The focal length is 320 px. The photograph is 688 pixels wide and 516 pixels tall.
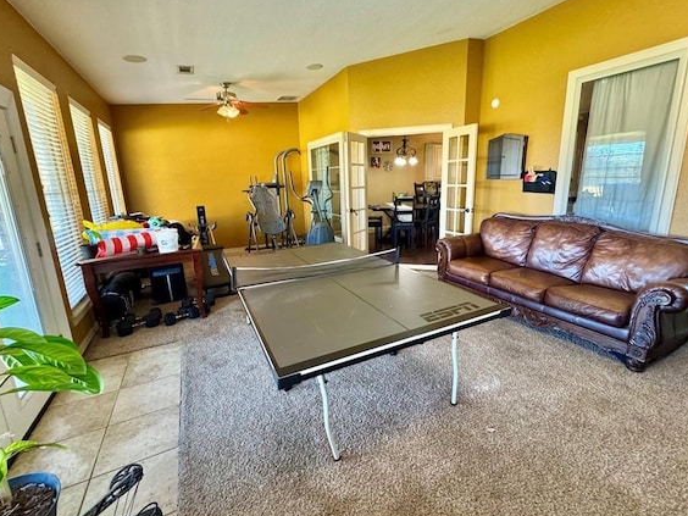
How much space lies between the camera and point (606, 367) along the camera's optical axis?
2267 mm

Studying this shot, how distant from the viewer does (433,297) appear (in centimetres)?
185

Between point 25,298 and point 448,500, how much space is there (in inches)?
110

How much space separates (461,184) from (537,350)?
8.03ft

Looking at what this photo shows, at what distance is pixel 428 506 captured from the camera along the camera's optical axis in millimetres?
1401

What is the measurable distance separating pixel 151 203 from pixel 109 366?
14.7ft

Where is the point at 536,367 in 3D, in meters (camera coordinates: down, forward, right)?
(0.80, 2.32, 1.42)

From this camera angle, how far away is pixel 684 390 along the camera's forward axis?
78.0 inches

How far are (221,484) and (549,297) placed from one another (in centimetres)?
263

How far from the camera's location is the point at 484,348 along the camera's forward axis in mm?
2608

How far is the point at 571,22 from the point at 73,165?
17.3 feet

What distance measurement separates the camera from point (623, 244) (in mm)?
2606

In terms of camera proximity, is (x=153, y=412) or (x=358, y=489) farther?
(x=153, y=412)

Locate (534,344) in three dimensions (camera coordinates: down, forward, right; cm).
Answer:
(72, 263, 160)

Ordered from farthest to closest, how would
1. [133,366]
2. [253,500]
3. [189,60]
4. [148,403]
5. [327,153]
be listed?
1. [327,153]
2. [189,60]
3. [133,366]
4. [148,403]
5. [253,500]

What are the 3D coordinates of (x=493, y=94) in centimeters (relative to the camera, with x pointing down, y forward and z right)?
(-208, 391, 191)

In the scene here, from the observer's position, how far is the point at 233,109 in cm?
467

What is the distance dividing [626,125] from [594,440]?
2724 mm

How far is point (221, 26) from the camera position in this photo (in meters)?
3.12

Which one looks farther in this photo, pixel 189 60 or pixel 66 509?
pixel 189 60

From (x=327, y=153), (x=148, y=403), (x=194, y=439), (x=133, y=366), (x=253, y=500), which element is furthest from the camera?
(x=327, y=153)

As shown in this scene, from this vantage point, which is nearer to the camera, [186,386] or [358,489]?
[358,489]

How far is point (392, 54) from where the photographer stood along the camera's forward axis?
13.6 ft
